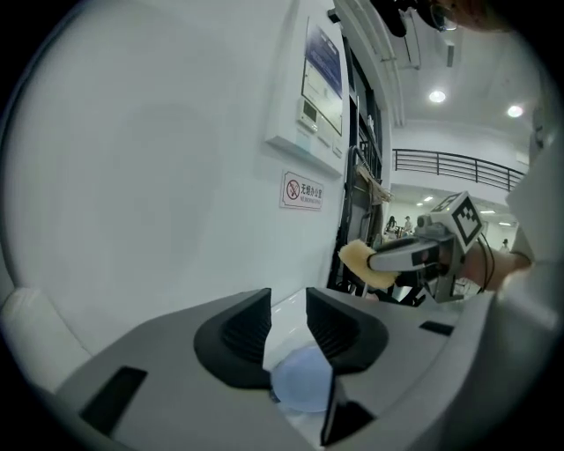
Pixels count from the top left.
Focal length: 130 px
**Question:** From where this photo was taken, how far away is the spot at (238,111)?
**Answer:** It's roughly 24 cm from the lens.

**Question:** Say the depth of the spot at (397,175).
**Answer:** The depth is 309 cm.

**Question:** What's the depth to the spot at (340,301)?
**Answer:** Approximately 8 cm.

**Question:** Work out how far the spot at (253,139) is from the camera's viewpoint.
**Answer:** 28 cm from the camera.

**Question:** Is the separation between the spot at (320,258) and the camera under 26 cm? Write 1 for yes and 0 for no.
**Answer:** 0

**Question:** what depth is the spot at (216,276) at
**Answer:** It's 28 cm away.

